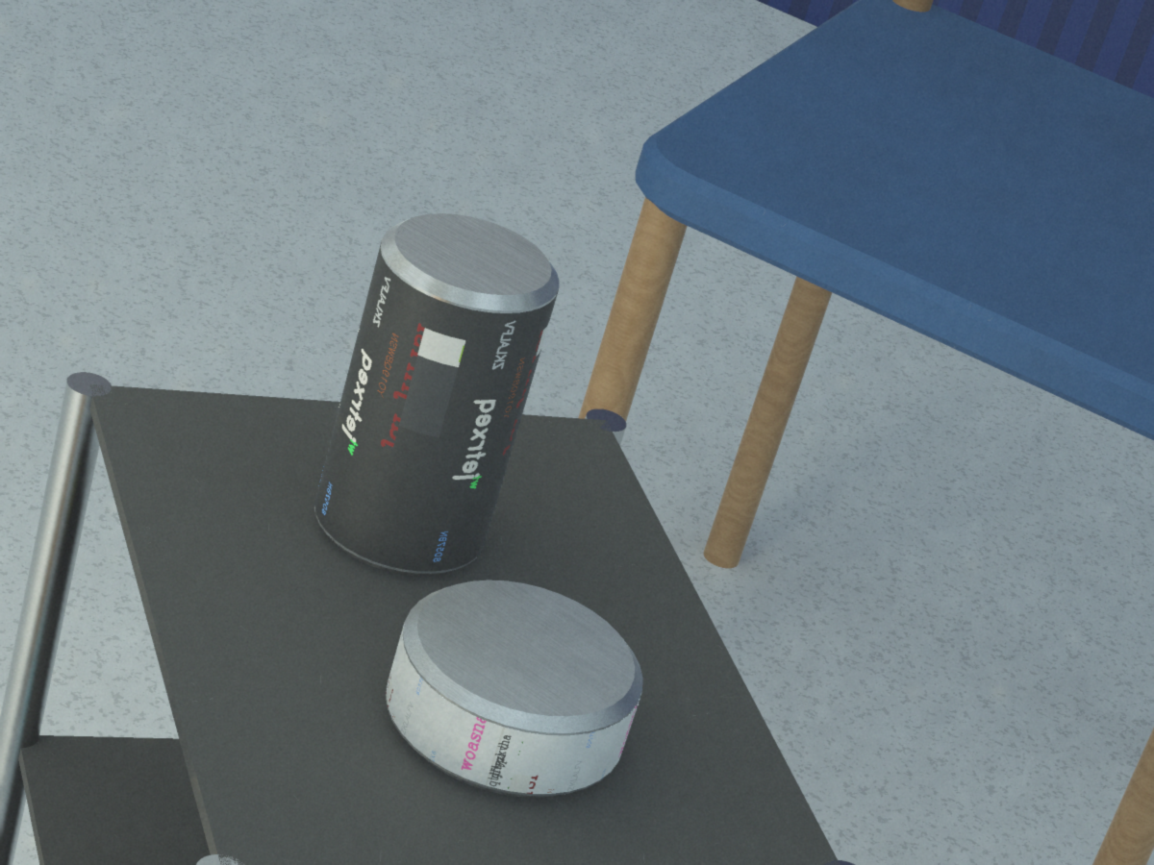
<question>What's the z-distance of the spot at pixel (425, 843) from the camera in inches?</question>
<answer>Around 37.3 inches.</answer>
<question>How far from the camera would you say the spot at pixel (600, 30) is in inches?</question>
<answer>Around 118.3 inches.</answer>
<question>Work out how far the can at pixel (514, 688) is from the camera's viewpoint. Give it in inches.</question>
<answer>Around 38.3 inches.</answer>
